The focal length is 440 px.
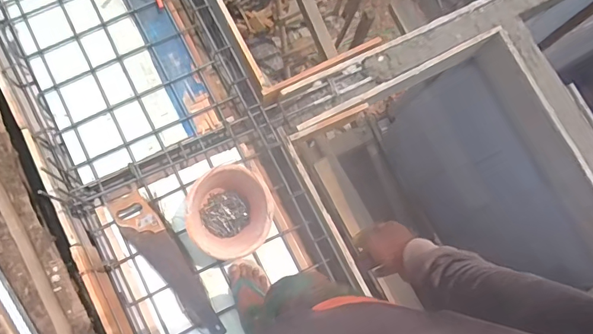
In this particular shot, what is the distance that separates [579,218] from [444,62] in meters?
0.744

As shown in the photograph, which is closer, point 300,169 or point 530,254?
point 300,169

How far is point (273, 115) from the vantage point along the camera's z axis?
1.524 metres

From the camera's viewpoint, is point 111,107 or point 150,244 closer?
point 150,244

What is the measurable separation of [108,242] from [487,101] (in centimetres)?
153.4

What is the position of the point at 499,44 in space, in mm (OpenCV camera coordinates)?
(697, -423, 1683)

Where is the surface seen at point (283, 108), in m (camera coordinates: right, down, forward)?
(-0.053, -0.194, 1.520)

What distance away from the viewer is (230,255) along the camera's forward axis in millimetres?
1232

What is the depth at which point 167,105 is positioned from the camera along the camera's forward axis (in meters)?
1.487

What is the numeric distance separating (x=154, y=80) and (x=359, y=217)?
5.389ft

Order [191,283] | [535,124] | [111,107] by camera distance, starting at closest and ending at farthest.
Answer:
[191,283] < [111,107] < [535,124]

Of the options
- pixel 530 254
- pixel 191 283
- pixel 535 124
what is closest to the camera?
pixel 191 283

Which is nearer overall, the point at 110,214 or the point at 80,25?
the point at 110,214

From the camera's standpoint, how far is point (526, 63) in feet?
5.404

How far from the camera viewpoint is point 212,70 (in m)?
1.610

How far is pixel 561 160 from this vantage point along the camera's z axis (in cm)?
169.1

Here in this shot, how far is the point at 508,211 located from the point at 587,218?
0.367 metres

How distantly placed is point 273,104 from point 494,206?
1.198 metres

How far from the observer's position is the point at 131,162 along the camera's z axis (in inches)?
55.18

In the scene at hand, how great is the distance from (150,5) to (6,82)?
21.83 inches

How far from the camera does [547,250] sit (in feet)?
6.367

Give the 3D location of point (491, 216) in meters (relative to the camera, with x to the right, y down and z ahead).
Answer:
(0.881, 0.235, 2.143)

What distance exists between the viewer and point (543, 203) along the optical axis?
1.867 metres
